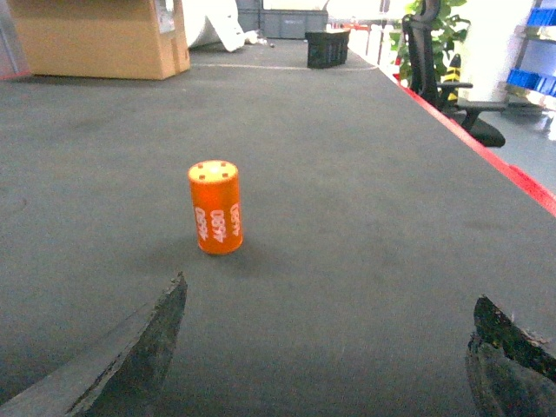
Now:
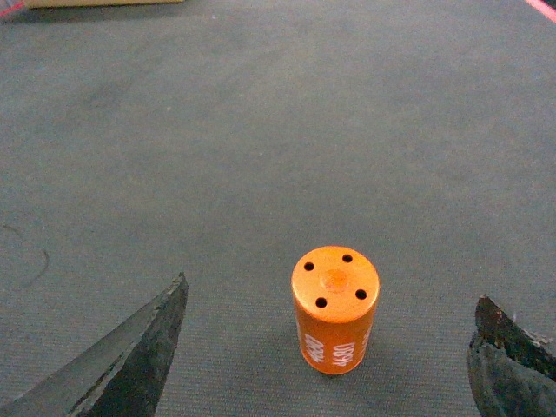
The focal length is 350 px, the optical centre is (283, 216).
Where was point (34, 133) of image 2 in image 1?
[26, 142]
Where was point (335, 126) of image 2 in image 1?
[256, 148]
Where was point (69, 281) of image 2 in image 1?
[42, 212]
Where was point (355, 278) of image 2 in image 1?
[222, 169]
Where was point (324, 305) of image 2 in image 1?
[204, 178]
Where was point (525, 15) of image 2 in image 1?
[409, 103]
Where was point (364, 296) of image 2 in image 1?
[226, 175]
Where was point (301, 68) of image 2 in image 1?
[242, 119]
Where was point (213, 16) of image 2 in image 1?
[184, 89]
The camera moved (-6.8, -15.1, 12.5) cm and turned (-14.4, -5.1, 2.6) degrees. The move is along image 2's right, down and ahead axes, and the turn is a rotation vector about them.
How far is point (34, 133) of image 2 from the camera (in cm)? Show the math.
Match in image 1: (26, 142)
Lens distortion: small
Without the rotation = (26, 142) rotated by (14.4, 5.1, -2.6) degrees = (48, 63)
Shift in y = 63 - 133 = -70 px
Pixels from centre = 63 - 216 = -153 px
Depth = (focal length * move down - pixels from centre * move ahead) / shift = (350 * (-15.1) - (-153) * 12.5) / (-70) = (-5285 - (-1912.5)) / (-70) = -3372.5 / (-70) = 48.2 cm
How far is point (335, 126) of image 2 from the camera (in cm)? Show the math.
Match in image 1: (256, 148)
Lens distortion: small
Without the rotation = (256, 148) rotated by (14.4, 5.1, -2.6) degrees = (281, 51)
Shift in y = 51 - 126 = -75 px
Pixels from centre = 51 - 216 = -165 px
Depth = (focal length * move down - pixels from centre * move ahead) / shift = (350 * (-15.1) - (-165) * 12.5) / (-75) = (-5285 - (-2062.5)) / (-75) = -3222.5 / (-75) = 43.0 cm
